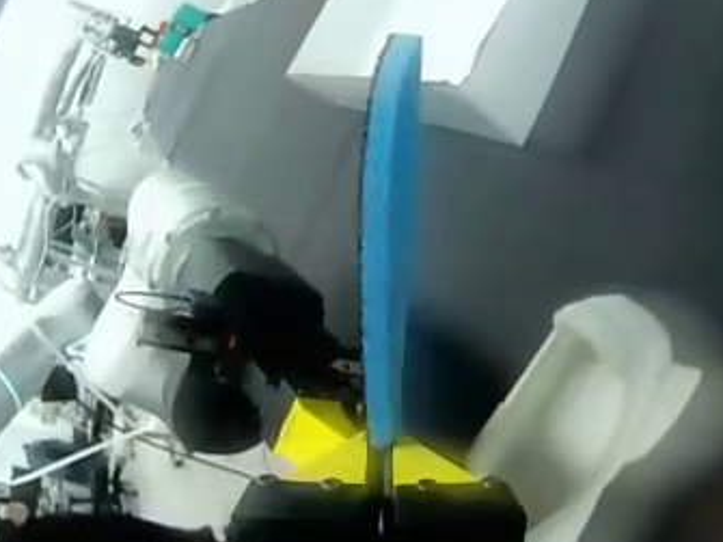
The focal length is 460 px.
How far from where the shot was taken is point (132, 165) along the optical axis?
13.205ft

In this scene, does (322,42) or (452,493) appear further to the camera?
(322,42)

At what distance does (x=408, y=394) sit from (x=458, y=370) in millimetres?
61

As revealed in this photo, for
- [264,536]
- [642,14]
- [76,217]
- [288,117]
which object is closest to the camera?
[264,536]

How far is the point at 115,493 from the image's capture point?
138.01 inches

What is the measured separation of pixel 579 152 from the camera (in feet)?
1.135

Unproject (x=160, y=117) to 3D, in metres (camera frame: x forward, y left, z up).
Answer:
(2.249, 1.115, 0.837)

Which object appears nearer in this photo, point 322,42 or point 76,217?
point 322,42

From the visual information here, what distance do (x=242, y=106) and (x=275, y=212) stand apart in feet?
1.562

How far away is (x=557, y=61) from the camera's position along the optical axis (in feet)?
1.223

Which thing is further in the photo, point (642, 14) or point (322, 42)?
point (322, 42)

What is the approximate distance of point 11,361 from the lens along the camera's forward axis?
50.5 centimetres

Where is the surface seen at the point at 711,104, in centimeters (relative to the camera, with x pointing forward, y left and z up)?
(25.6, -26.5, 12.8)

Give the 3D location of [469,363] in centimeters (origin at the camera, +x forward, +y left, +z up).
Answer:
(38.2, -9.3, -8.0)

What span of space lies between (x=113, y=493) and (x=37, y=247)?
314.6cm

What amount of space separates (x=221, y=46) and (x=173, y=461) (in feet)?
8.566

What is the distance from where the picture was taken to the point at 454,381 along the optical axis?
1.278ft

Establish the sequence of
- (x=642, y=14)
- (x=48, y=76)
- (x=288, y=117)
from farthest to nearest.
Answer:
(x=48, y=76) > (x=288, y=117) > (x=642, y=14)

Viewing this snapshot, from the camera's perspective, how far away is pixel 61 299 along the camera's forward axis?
0.624m

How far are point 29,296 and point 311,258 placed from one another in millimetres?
1604

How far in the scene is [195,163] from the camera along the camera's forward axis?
1.283 meters

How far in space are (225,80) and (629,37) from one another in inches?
49.50

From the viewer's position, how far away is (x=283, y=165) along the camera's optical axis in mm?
776
